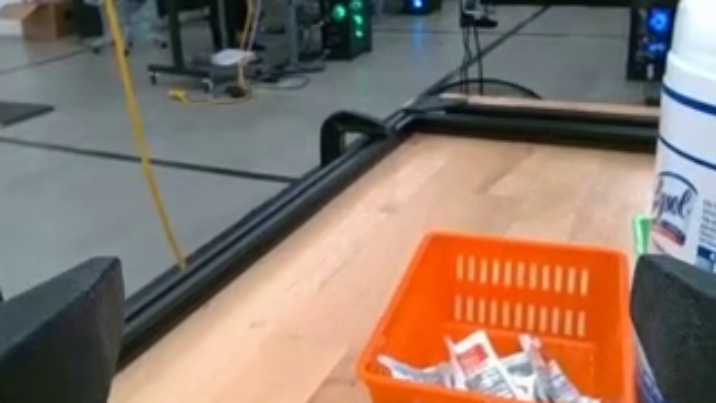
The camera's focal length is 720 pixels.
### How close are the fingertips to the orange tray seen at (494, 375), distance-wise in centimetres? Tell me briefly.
Roughly 27.4 centimeters.

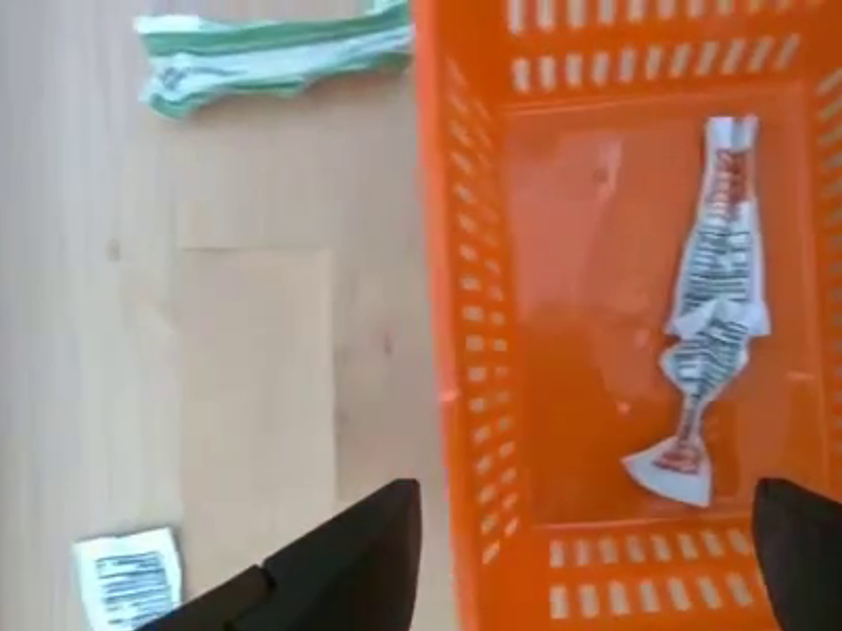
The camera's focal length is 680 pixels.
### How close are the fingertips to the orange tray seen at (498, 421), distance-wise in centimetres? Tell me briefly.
Roughly 6.6 centimeters.

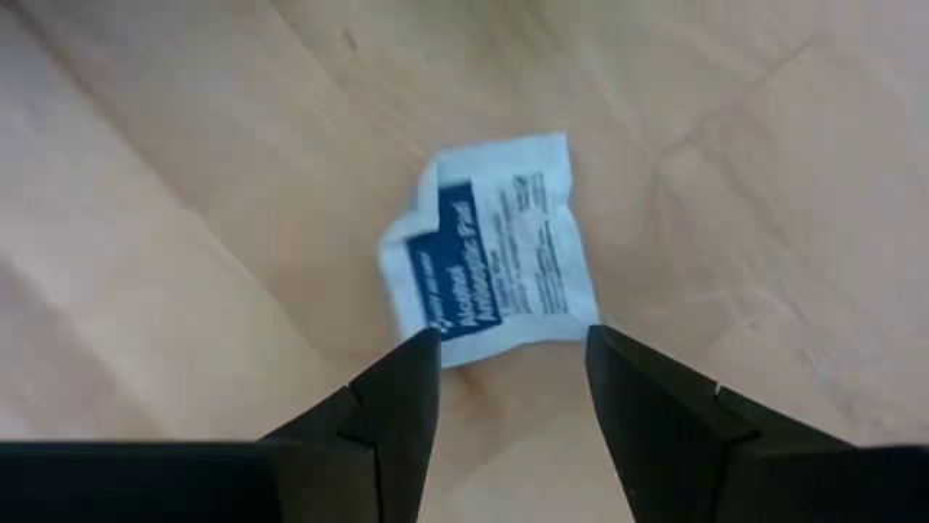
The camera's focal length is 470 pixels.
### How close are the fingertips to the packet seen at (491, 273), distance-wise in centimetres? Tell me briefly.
Roughly 1.8 centimeters.

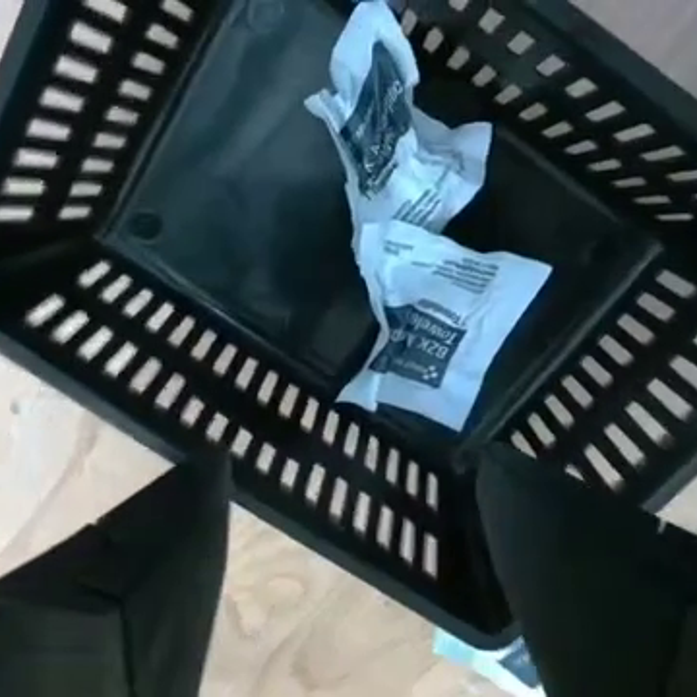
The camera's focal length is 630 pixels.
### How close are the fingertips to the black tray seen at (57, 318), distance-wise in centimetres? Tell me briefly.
Roughly 7.7 centimeters.

